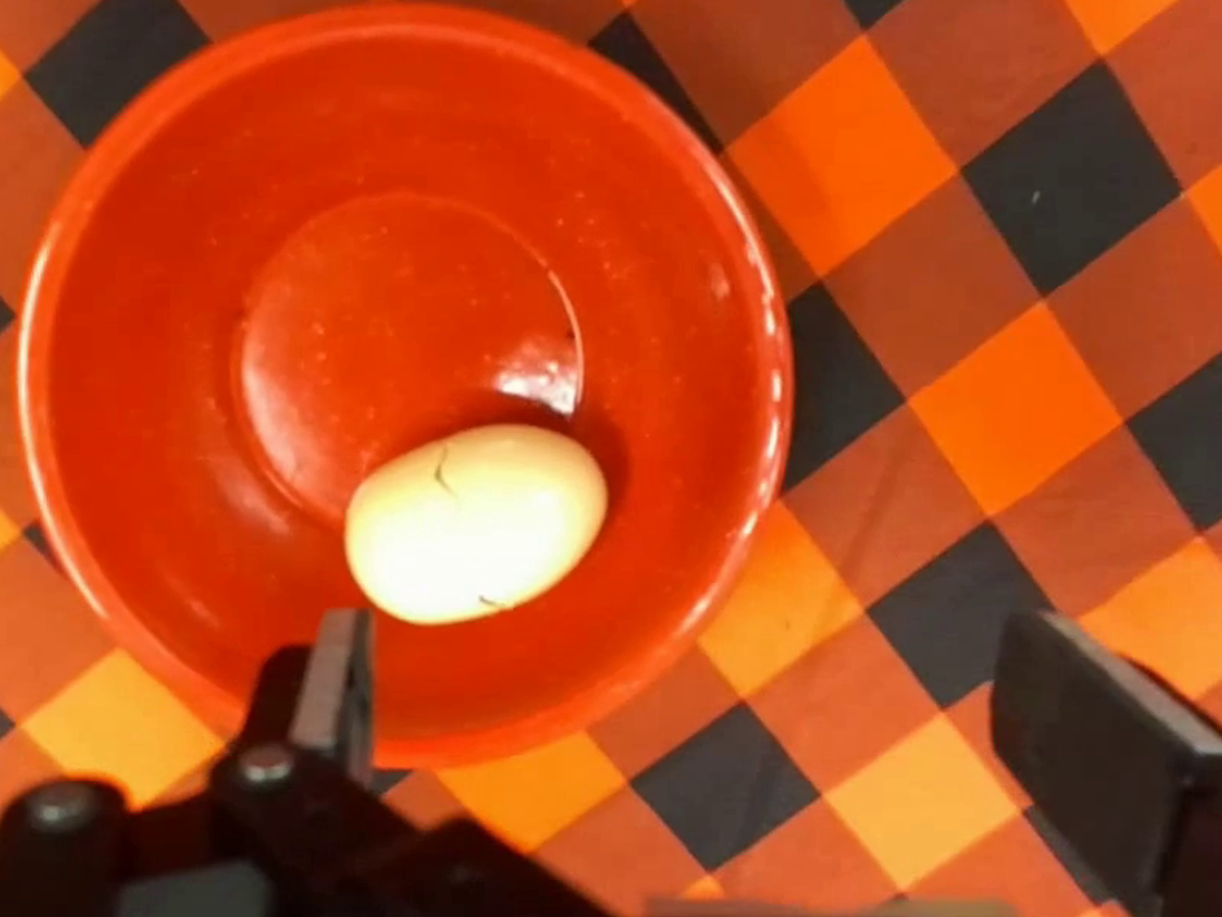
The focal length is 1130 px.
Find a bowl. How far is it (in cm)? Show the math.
Pixel: (402, 121)
Endpoints: (28, 284), (778, 477)
Apparent span = √((778 - 28)² + (477 - 284)²) = 774 px
Physical span ≈ 16.1 cm
Depth = focal length · physical span / apparent span = 1130 · 16.1 / 774 = 23.5 cm
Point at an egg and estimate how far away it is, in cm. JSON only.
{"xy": [475, 524], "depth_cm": 26.1}
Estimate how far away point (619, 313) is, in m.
0.274
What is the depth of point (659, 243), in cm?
24.9
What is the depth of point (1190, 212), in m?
0.278
